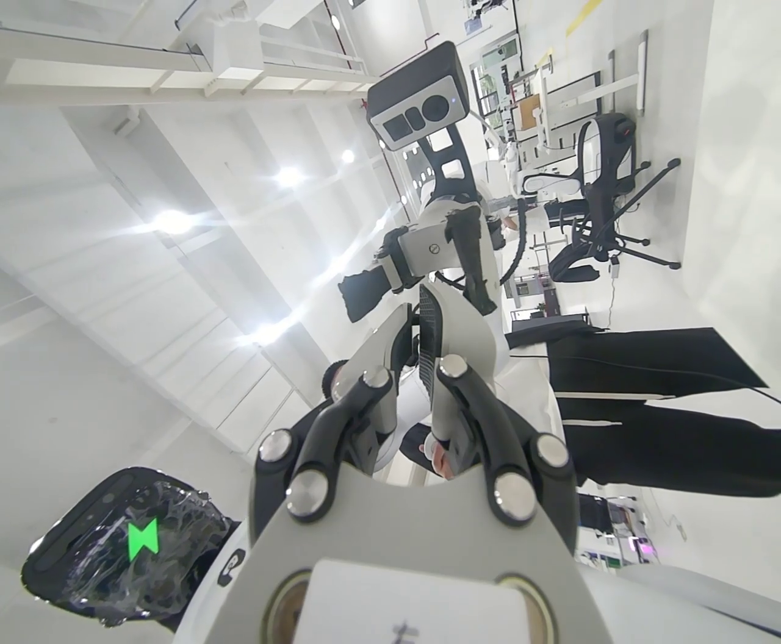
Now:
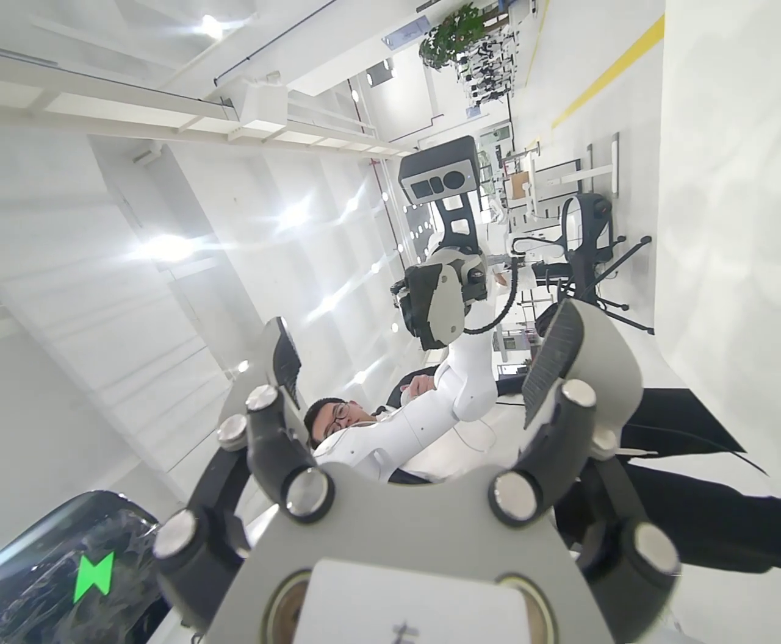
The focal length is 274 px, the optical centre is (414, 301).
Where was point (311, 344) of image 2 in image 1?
[326, 306]
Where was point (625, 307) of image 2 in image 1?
[645, 242]
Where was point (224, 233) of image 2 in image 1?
[222, 203]
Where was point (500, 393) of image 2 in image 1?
[511, 346]
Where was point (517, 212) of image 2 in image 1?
[527, 145]
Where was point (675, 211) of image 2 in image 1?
[719, 123]
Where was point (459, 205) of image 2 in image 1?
[448, 142]
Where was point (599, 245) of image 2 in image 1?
[620, 175]
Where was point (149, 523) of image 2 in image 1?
[184, 491]
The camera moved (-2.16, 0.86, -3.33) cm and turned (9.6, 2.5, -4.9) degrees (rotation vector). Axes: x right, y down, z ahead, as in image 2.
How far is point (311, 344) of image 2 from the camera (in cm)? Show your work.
In image 1: (326, 306)
Lens distortion: small
Corrected for the turn = (326, 306) rotated by (-9.6, -2.5, 4.9) degrees = (309, 345)
Shift in x = 309 − 311 = -2 px, too small to triangulate
Depth by eye ≈ 513.5 cm
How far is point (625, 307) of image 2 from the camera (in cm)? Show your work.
In image 1: (645, 242)
Lens distortion: small
Corrected for the turn = (645, 242) rotated by (-9.6, -2.5, 4.9) degrees = (624, 308)
Shift in x = 624 − 625 = -1 px, too small to triangulate
Depth by eye ≈ 225.8 cm
